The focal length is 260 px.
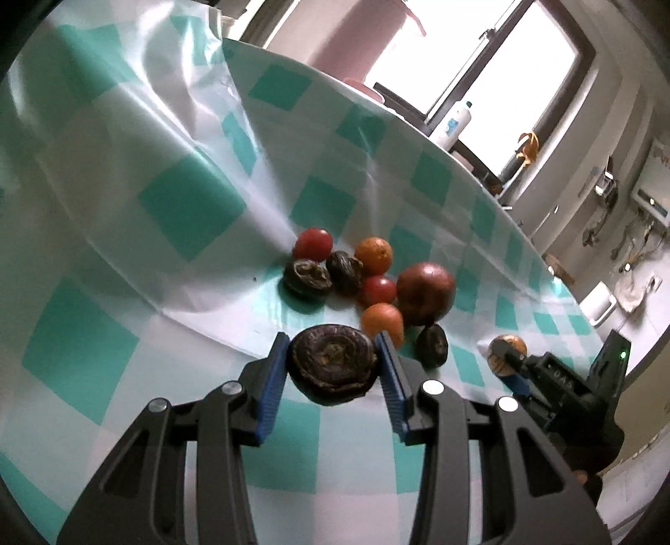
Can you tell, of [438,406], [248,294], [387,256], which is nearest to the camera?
[438,406]

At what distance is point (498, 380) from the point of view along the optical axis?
0.926 ft

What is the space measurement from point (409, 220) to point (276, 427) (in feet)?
0.859

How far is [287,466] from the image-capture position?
105mm

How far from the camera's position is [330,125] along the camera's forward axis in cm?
25.3

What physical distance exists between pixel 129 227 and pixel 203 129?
0.298 feet

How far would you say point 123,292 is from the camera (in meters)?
0.106

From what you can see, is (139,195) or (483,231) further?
(483,231)

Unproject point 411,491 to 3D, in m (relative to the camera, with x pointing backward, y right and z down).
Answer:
(-0.119, 0.051, 0.142)

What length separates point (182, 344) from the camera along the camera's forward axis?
0.403 ft

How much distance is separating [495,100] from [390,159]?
1016 millimetres

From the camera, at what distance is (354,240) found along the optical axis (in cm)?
27.4

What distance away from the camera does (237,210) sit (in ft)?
0.516

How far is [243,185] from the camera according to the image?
0.181 m

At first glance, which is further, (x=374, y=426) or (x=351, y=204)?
(x=351, y=204)

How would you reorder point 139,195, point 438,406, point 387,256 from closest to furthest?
1. point 438,406
2. point 139,195
3. point 387,256

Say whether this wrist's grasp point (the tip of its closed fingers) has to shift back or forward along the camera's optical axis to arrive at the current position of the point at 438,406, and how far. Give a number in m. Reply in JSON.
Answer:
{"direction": "back", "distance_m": 0.064}

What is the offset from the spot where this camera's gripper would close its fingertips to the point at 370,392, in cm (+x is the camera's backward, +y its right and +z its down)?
(-4.0, 2.6, 4.9)

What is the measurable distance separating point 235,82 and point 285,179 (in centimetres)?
14.1

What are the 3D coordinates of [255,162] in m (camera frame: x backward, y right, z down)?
(-0.222, -0.075, -0.108)

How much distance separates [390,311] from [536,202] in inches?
48.36

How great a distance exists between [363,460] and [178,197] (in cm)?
18.6

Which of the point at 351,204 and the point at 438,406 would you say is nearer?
the point at 438,406

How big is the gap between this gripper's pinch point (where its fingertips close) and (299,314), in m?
0.067

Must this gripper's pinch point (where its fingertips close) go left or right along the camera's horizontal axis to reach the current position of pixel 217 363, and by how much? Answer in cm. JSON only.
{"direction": "left", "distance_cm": 6.5}

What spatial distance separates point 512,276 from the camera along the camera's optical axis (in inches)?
14.97

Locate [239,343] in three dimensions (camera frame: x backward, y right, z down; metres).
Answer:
(-0.146, -0.057, 0.041)
